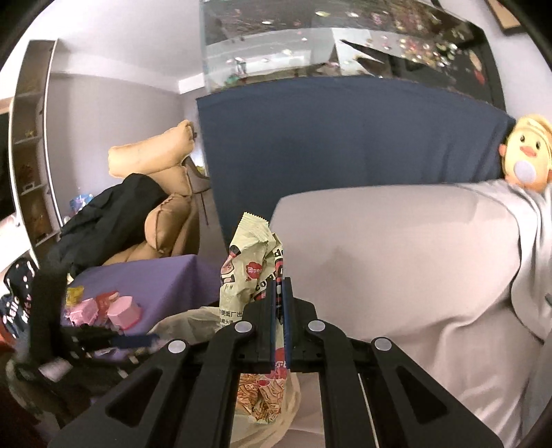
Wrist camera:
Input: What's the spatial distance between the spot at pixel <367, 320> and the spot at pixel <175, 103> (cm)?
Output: The distance is about 486.4 cm.
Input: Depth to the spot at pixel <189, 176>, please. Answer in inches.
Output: 45.6 in or so.
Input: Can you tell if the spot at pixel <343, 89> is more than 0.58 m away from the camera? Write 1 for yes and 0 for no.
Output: 0
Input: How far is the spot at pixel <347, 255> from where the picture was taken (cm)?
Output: I'd estimate 23.2 cm.
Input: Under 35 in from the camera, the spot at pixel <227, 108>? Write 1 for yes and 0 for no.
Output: 1
